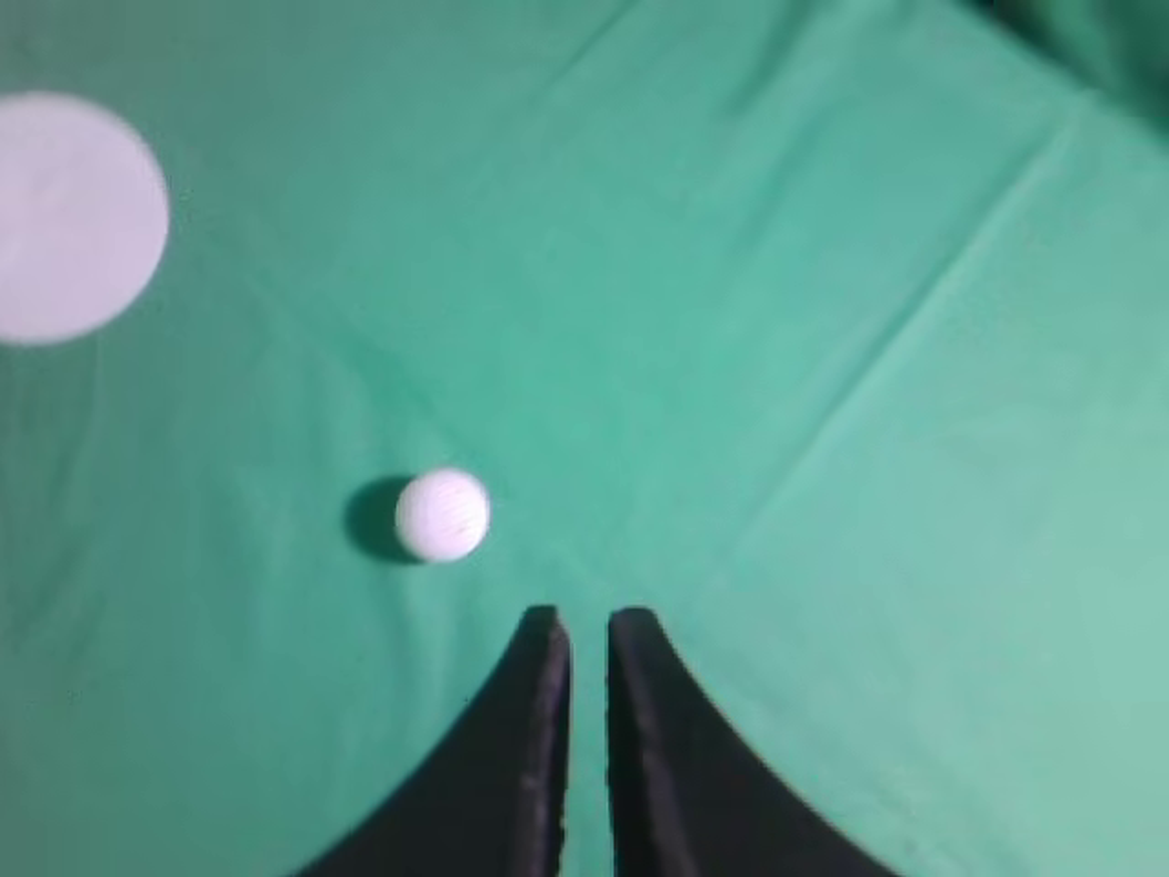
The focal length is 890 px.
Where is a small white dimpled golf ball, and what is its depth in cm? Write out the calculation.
Position in the image: (444, 507)
Edge pixels: (442, 468), (442, 561)
Apparent size = 561 − 468 = 93 px
Real size ≈ 4.1 cm
Distance = focal length × real size ÷ apparent size = 890 × 4.1 ÷ 93 = 39.2 cm
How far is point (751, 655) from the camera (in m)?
0.41
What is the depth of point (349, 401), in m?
0.44
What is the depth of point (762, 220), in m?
0.47
